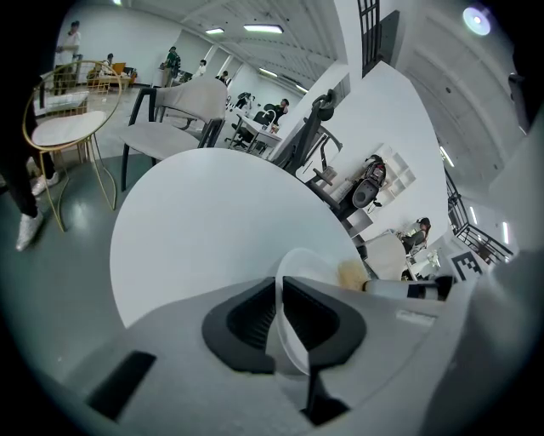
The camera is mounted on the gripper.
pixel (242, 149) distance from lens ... 214.5 centimetres.
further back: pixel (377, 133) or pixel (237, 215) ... Pixel (377, 133).
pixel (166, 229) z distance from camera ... 11.7 centimetres.
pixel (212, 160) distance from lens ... 21.0 centimetres.
